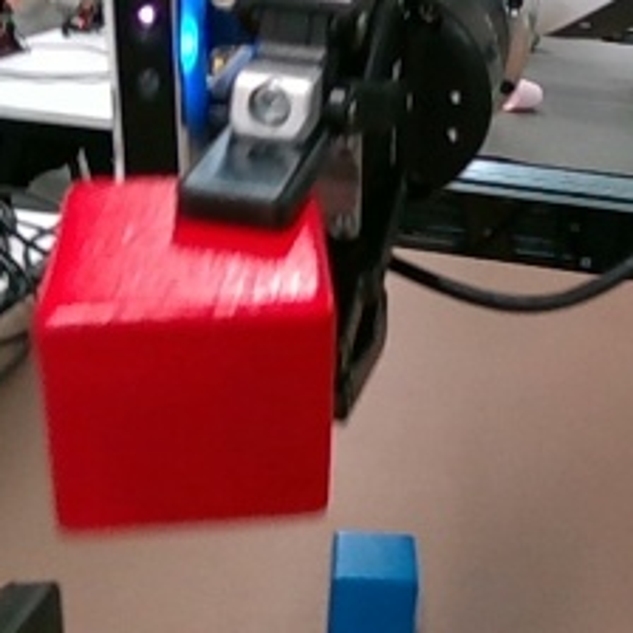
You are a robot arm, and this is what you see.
How wide does the hand have to open to take the red block seen at 185,351? Measure in cm. Answer in JSON.
Answer: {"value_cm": 7}
